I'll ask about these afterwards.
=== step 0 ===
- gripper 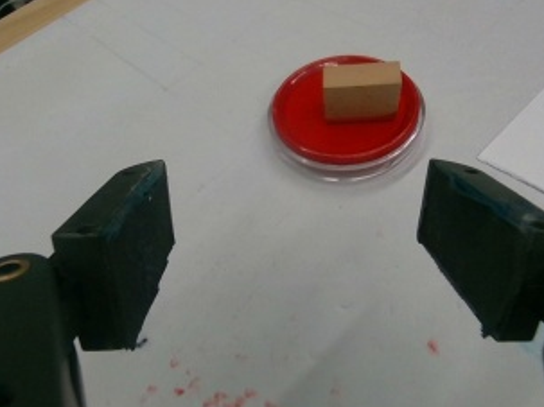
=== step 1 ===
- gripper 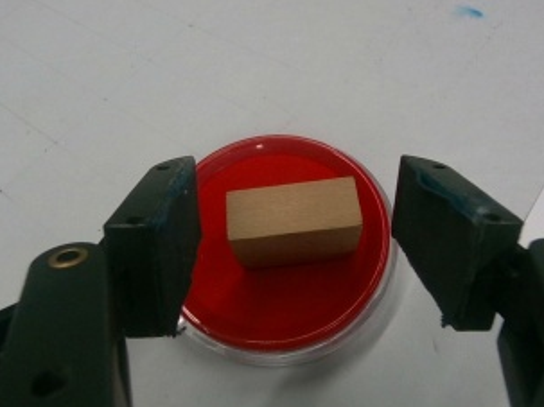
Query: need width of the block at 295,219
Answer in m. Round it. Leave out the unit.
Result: 0.04
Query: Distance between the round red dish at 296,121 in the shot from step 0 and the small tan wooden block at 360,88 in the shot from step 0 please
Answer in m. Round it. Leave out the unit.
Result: 0.04
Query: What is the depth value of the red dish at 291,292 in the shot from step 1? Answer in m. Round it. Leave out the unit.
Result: 0.12
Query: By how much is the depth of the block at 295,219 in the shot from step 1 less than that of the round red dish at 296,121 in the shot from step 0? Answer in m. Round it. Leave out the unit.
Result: 0.10
